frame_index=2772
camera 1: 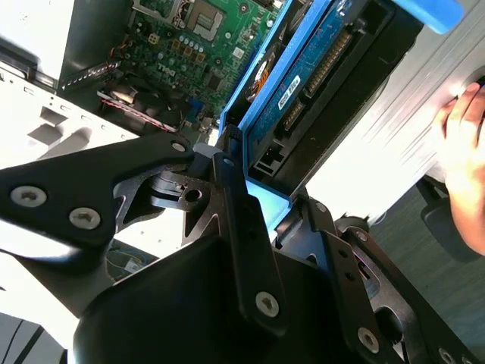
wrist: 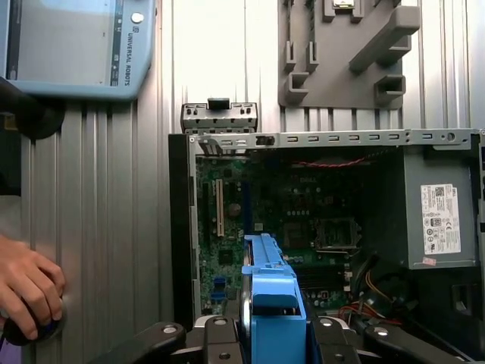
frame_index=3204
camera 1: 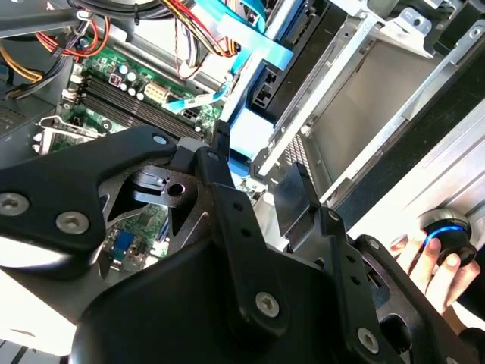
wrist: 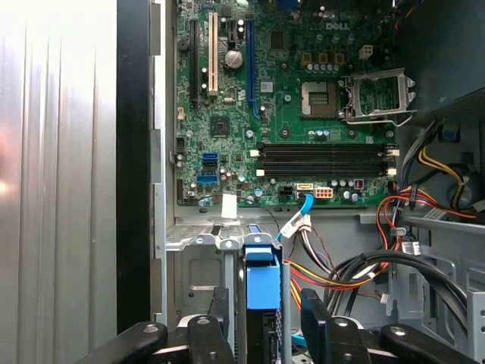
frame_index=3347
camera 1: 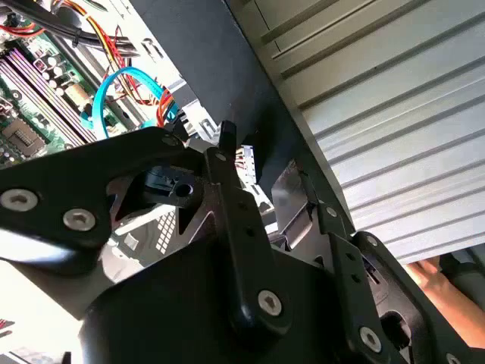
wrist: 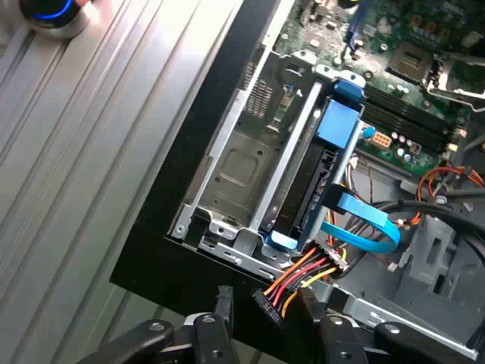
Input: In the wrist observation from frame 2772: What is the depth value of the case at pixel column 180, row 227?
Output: About 30.4 centimeters.
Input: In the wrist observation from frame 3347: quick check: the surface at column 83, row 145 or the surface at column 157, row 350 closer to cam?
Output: The surface at column 157, row 350.
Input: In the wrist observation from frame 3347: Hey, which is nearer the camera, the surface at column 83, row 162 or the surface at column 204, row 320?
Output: The surface at column 204, row 320 is nearer.
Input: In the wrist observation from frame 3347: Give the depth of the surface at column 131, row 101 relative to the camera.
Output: Around 32.3 centimeters.
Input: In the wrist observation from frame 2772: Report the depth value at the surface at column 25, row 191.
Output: It's 46.4 centimeters away.
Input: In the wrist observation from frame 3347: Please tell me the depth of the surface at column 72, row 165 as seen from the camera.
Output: Roughly 31.9 centimeters from the viewpoint.
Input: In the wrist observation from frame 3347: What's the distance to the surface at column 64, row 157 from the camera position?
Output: I'd say 31.8 centimeters.
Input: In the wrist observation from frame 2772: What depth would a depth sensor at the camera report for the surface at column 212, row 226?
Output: The surface at column 212, row 226 sits about 45.7 centimeters away.
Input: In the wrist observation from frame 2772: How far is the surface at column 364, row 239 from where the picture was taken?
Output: 43.7 centimeters, roughly.
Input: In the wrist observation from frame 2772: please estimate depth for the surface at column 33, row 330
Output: Maybe 40.4 centimeters.
